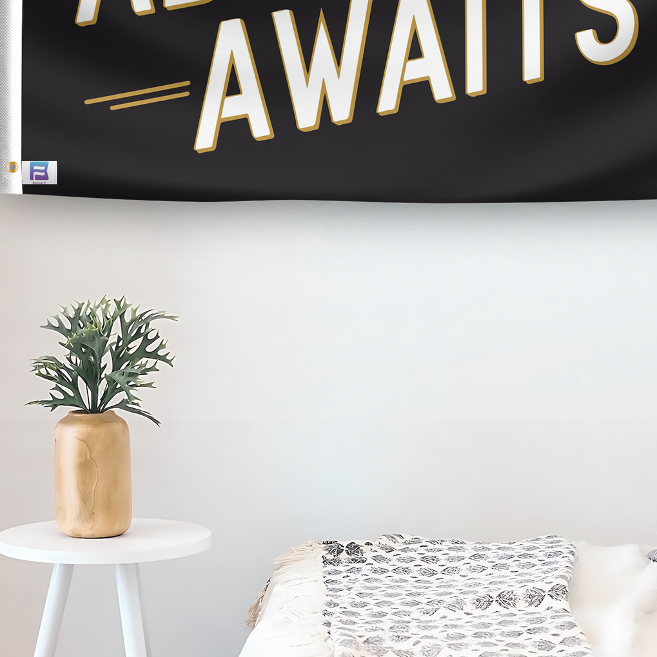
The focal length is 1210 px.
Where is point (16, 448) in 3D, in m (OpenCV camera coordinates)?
(-0.60, 0.23, 2.29)

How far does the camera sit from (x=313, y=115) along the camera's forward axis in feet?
7.37

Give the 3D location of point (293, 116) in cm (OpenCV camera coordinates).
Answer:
(-6, -40, 224)

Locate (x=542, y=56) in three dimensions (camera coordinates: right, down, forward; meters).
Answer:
(0.40, -0.51, 2.26)

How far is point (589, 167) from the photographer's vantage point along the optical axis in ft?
7.46

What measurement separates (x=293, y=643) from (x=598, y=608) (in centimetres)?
45

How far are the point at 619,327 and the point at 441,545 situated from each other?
1.89 ft

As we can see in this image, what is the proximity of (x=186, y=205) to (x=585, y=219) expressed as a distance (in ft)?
2.49

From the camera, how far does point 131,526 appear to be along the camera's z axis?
2012 mm

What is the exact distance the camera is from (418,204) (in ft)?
7.60

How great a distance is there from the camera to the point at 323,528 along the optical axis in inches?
91.6

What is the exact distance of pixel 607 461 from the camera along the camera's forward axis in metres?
2.36

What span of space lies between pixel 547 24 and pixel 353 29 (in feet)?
1.18

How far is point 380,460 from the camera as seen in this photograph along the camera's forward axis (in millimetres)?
2332

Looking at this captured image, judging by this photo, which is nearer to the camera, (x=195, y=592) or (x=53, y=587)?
(x=53, y=587)

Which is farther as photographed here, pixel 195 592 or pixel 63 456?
pixel 195 592

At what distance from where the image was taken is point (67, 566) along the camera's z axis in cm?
198

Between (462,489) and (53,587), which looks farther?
(462,489)

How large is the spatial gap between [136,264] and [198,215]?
0.49 feet

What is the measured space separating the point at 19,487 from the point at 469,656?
3.54 feet

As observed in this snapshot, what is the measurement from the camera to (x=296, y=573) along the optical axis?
1.95m
